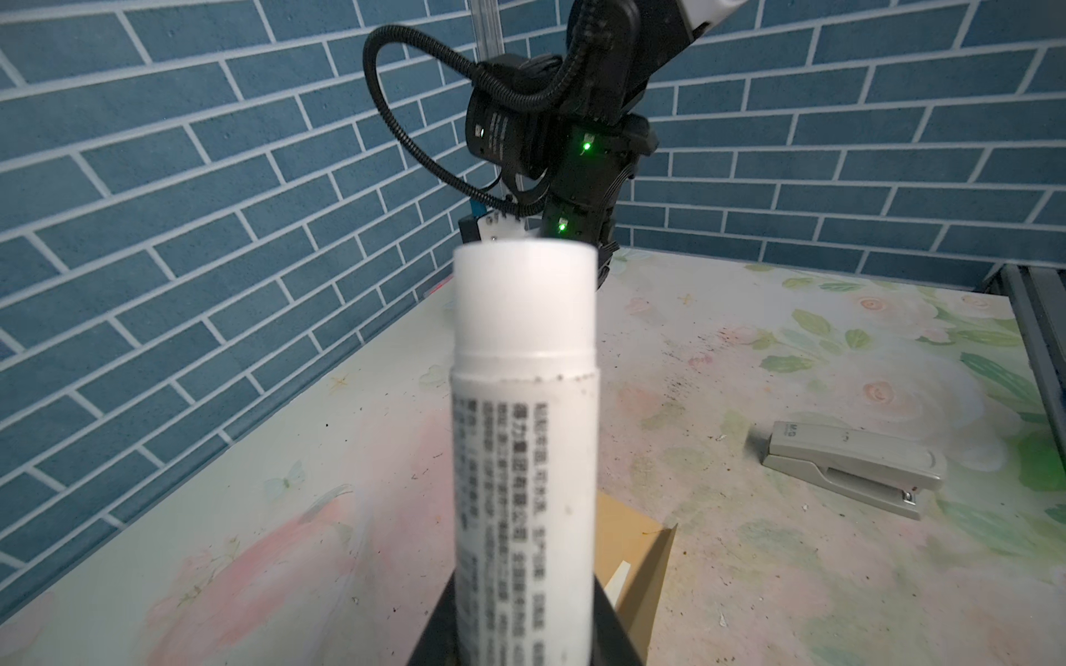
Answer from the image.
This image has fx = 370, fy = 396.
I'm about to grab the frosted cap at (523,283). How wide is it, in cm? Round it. Close to 2 centimeters.
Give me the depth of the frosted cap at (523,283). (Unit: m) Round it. Roughly 0.05 meters from the viewpoint.
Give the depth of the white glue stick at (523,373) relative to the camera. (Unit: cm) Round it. Depth: 5 centimeters.
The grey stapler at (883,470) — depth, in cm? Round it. 27 centimeters.
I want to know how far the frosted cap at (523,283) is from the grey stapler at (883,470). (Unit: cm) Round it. Looks like 35 centimeters.
